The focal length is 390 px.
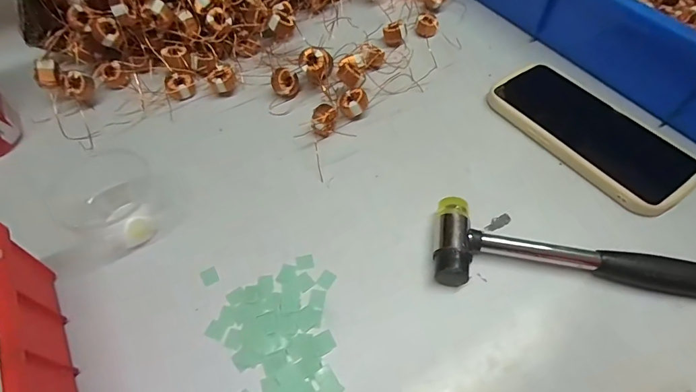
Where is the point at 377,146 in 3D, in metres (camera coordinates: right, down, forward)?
(0.025, -0.042, 0.330)

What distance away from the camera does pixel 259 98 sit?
0.36m

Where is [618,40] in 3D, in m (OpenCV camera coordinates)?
(0.240, -0.138, 0.346)

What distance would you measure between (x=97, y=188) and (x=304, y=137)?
0.16 meters

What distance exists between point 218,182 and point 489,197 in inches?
8.40

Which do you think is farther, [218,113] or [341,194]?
[218,113]

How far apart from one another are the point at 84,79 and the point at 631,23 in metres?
0.47

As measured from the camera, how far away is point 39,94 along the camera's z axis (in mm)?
365

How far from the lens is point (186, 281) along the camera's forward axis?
259 millimetres

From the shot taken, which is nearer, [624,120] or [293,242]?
[293,242]

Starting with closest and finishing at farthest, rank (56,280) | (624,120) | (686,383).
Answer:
(686,383)
(56,280)
(624,120)

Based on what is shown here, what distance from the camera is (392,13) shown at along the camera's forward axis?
0.44 m

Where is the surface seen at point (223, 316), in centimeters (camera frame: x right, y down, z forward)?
(-7.9, 7.6, 24.6)

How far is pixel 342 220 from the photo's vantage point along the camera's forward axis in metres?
0.29

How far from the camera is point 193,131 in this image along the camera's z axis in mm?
338

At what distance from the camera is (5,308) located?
18.7 cm

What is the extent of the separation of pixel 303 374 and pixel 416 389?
66 millimetres

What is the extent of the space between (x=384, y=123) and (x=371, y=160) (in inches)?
1.80

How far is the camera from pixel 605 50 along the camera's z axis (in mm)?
362

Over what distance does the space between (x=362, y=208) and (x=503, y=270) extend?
108mm

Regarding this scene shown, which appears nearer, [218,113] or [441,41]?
[218,113]

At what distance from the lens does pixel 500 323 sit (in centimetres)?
24.4

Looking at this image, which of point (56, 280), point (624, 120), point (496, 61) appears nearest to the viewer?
point (56, 280)
